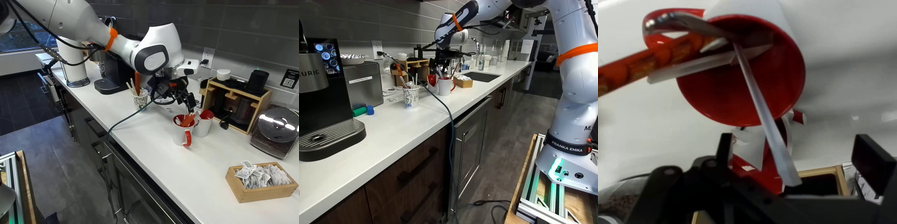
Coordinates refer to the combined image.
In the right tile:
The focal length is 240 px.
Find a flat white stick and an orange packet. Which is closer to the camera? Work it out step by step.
Flat white stick: at (690, 68), depth: about 15.3 cm
Orange packet: at (611, 76), depth: about 10.7 cm
Depths: 10.7 < 15.3
Closer: orange packet
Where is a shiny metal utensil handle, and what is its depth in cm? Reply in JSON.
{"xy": [683, 22], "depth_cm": 11.2}
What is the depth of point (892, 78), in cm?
28.3
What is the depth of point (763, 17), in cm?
14.0
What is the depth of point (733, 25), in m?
0.17
